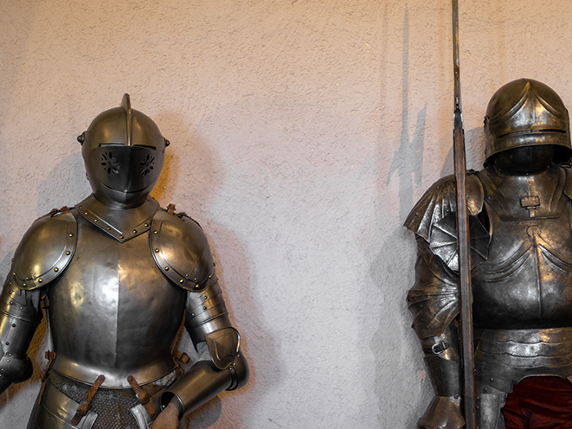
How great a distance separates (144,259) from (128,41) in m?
0.94

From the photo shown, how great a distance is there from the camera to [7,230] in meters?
2.39

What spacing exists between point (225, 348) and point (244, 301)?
1.36 feet

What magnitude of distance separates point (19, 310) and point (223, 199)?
0.82 m

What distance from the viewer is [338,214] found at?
2469 millimetres

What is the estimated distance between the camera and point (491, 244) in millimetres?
2151

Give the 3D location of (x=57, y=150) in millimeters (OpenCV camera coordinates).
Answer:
(-843, -234, 2430)

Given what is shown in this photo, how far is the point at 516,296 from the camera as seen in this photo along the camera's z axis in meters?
2.09

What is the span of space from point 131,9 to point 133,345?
1301 mm

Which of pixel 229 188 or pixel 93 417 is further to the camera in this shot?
pixel 229 188

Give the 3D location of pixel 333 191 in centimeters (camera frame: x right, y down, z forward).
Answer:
(18, -9, 248)

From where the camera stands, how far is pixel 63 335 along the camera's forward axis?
6.50 feet

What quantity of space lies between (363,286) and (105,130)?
1.08 metres

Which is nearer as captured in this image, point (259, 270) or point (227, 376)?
point (227, 376)

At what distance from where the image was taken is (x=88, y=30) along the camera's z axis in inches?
98.1

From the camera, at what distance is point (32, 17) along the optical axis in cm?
248

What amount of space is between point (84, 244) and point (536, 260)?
1442 mm

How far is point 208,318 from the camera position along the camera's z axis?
6.77ft

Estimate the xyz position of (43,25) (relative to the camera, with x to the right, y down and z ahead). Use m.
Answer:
(-0.90, -0.70, 2.48)

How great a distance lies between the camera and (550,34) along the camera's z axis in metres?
2.60
